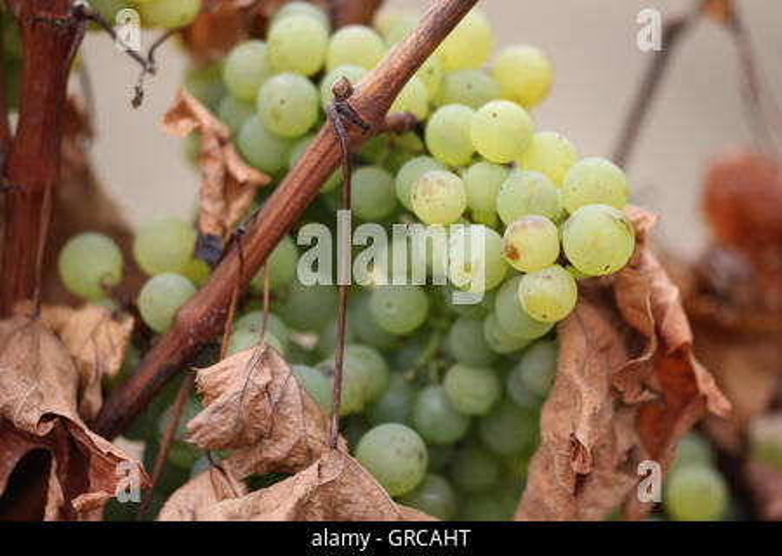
Prompt: Where along the depth axis is the green grape @ (598, 240), counting from the camera? (Unit: mm)
Response: 250

Prompt: What's the depth of the withered leaf @ (259, 414) in this frame? (Unit: mm)
Response: 261

Prompt: what's the real distance the withered leaf @ (259, 414) to the spot at (583, 185)
(Unit: mm)
Response: 81

Prompt: Could you work out the distance between the blemished grape @ (393, 457) and the curled dried leaf @ (214, 167)? (Unit: mm)
Response: 78

Prompt: Could you estimate how much farther the spot at (223, 26) is from the camera than the spot at (583, 185)? (Unit: mm)
Response: 59

Prompt: Give the depth of the curled dried leaf @ (214, 167) relative to the camera. (Unit: mm)
Response: 289

Prompt: How much distance separates the camera from the blemished grape @ (393, 457)? (Unit: mm)
Response: 269

Prompt: How far is the green grape @ (598, 240) to the spot at (223, 26)? (Unit: mm)
Response: 121

